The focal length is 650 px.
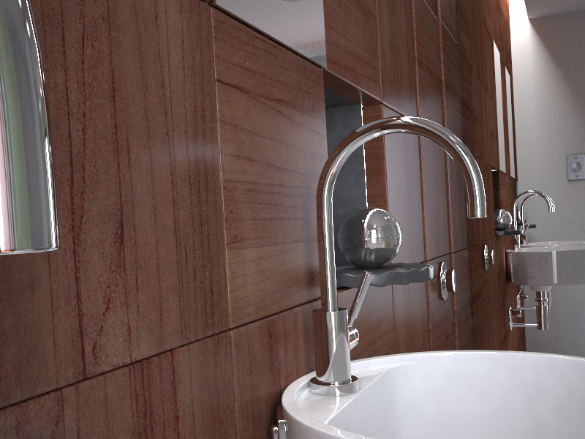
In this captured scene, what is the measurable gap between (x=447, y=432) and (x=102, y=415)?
0.58 metres

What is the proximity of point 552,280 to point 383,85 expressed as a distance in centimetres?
105

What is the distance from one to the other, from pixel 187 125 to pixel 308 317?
0.34 m

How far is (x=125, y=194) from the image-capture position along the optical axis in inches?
19.5

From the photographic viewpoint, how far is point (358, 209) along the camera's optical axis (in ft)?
3.44

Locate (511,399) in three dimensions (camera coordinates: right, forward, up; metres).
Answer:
(0.29, 0.86, -0.24)

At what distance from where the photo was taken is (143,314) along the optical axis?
0.51 m

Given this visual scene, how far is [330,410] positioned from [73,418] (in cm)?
32

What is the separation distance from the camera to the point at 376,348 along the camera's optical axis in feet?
3.59

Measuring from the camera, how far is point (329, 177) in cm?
75

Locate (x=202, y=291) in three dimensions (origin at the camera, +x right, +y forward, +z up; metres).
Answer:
(-0.08, 0.59, -0.07)

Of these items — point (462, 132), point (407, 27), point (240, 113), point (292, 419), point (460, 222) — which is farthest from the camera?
point (462, 132)

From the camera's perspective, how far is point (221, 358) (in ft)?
2.01

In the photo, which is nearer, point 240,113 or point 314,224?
point 240,113

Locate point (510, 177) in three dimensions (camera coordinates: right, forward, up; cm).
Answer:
(67, 202, 13)

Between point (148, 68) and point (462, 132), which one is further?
point (462, 132)

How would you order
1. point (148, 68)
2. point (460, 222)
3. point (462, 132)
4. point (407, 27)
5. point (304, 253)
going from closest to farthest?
point (148, 68), point (304, 253), point (407, 27), point (460, 222), point (462, 132)

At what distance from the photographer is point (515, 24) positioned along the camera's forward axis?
201cm

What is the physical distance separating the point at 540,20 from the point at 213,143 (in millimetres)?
1666

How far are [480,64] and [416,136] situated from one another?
71 cm

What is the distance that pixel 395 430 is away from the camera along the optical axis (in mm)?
860

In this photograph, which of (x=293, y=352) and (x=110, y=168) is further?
(x=293, y=352)

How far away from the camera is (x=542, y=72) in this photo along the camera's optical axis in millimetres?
1981
